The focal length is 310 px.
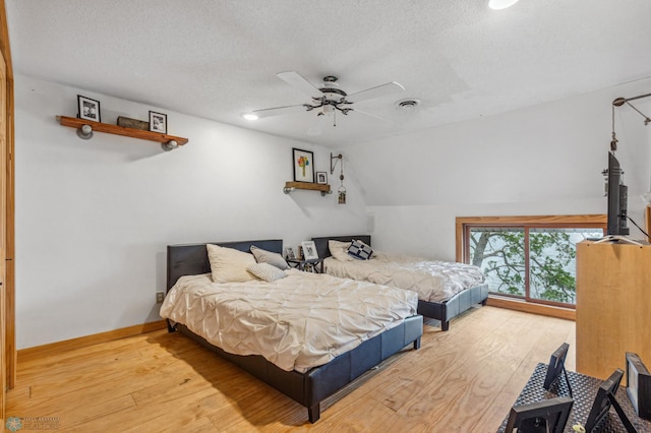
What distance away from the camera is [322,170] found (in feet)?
17.7

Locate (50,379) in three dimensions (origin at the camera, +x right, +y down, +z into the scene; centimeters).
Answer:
(-215, 127, 243)

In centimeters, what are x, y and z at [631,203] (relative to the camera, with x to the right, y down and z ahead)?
(326, -14, 332)

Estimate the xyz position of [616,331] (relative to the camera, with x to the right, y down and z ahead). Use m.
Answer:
(1.70, 0.67, 1.82)

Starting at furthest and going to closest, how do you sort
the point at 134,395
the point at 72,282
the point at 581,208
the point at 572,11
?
the point at 581,208 > the point at 72,282 > the point at 134,395 > the point at 572,11

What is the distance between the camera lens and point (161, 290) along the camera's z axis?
3.56m

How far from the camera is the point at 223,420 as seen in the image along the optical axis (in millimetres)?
1962

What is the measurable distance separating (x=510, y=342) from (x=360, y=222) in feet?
10.9

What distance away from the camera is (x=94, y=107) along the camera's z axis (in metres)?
3.08

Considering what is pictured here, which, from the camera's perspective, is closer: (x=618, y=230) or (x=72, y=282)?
(x=618, y=230)

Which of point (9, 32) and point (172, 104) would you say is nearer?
point (9, 32)

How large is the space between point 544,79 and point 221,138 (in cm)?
357

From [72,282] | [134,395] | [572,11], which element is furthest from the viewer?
[72,282]

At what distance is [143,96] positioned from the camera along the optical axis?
322 cm

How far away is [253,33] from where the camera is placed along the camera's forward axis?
2.11 meters

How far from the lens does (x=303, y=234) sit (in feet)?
16.5

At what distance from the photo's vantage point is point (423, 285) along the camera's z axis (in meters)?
3.60

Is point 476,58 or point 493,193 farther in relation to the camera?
point 493,193

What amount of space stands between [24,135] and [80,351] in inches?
80.3

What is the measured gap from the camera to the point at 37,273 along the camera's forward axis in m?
2.82

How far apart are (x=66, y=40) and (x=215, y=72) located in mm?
1010

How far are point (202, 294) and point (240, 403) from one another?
1.08 meters

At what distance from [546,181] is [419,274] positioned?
2.00 meters
